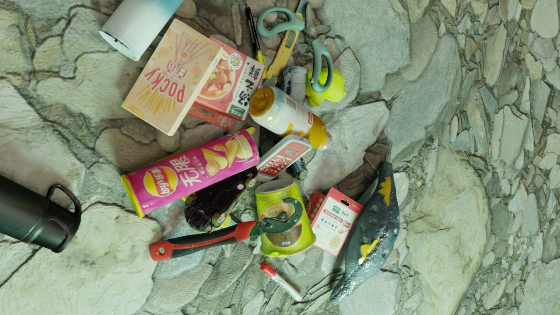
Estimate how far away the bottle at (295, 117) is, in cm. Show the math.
Edges: (252, 95), (328, 146)
True span parallel to the image plane ≈ 16.4 cm
Span in the image = √((328 − 252)² + (146 − 95)²) = 92 px
Focal length ≈ 400 px
Distance from the camera = focal length × true span / span in the image = 400 × 16.4 / 92 = 71.3 cm
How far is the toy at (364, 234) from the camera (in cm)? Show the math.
Edges: (391, 165), (331, 302)
True span parallel to the image plane ≈ 33.6 cm
Span in the image = √((391 − 331)² + (302 − 165)²) = 150 px
Distance from the camera = focal length × true span / span in the image = 400 × 33.6 / 150 = 89.6 cm
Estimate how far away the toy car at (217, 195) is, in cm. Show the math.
Edges: (184, 213), (257, 177)
True span parallel to the image plane ≈ 14.0 cm
Span in the image = √((257 − 184)² + (213 − 177)²) = 81 px
Distance from the camera = focal length × true span / span in the image = 400 × 14.0 / 81 = 69.1 cm
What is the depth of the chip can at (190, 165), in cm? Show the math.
Edges: (128, 197), (256, 145)
True span parallel to the image plane ≈ 22.2 cm
Span in the image = √((256 − 128)² + (197 − 145)²) = 138 px
Distance from the camera = focal length × true span / span in the image = 400 × 22.2 / 138 = 64.3 cm
